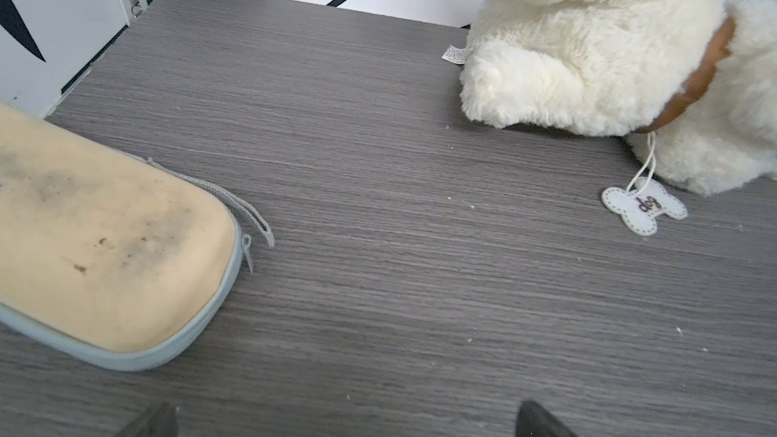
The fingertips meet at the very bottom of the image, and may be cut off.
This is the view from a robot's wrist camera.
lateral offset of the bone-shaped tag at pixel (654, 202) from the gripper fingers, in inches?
Right by 8 inches
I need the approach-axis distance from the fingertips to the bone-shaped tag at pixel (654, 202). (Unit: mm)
151 millimetres
